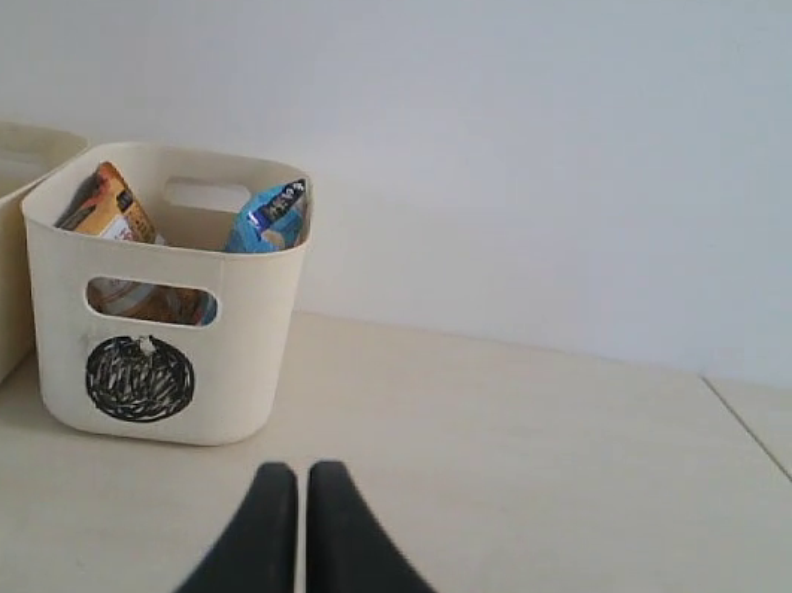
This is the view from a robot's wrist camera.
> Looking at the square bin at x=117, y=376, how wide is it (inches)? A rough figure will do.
Roughly 6 inches.
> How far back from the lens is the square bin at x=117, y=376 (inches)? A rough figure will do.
Roughly 18 inches.
